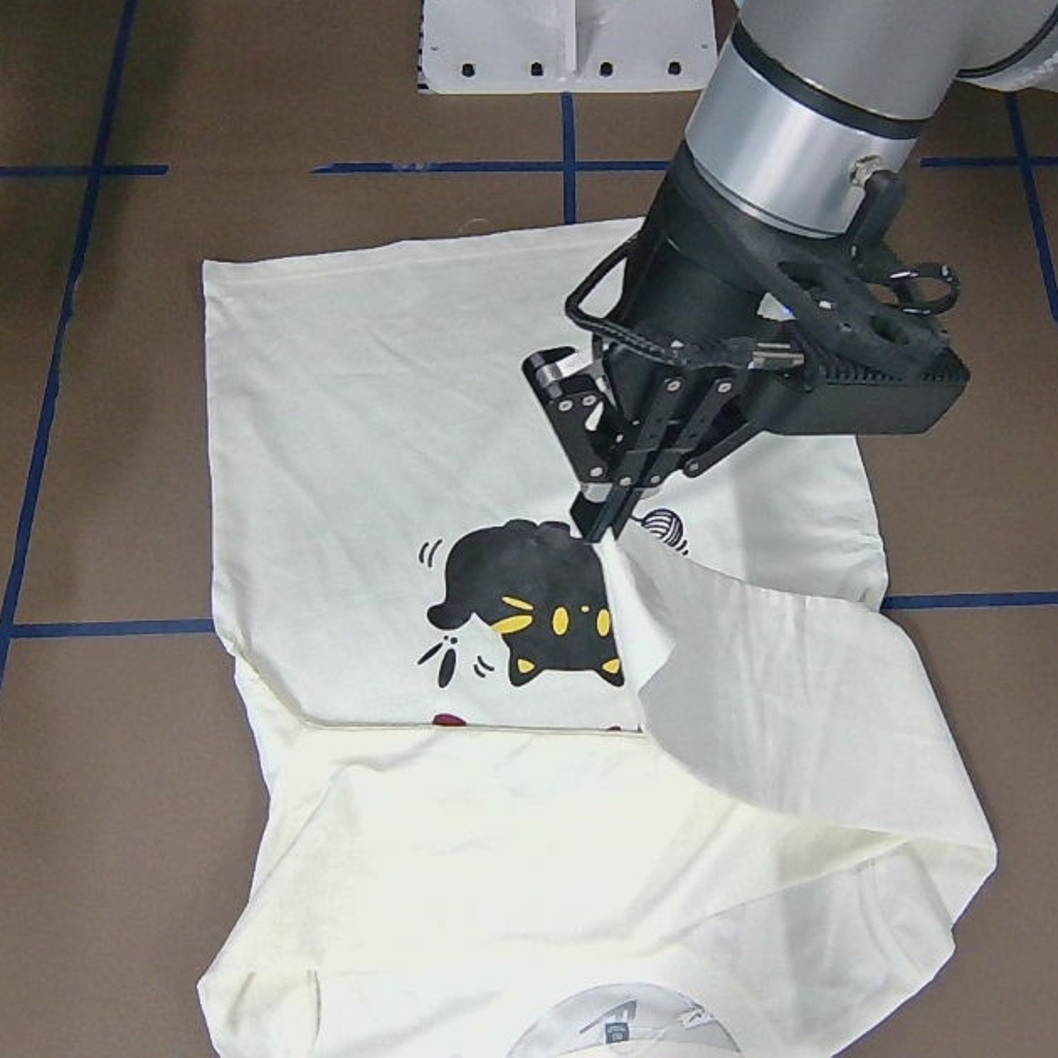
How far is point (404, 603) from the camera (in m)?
0.823
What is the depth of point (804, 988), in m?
0.735
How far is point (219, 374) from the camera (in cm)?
89.6
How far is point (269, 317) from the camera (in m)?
0.923
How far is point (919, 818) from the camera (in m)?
0.763
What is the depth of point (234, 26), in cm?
105.3
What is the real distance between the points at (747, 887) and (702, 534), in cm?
24.8
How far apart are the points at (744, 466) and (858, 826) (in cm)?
27.3
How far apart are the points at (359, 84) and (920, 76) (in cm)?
76.7
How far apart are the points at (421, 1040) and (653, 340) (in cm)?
50.3
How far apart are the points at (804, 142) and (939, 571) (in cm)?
54.2
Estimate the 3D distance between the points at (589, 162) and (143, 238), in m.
0.374
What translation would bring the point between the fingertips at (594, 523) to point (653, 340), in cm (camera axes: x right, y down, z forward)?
2.7, -7.5, -9.3
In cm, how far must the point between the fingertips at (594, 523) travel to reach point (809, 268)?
18.6
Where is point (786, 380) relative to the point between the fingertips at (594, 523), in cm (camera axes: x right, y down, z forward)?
6.9, -5.4, -17.3
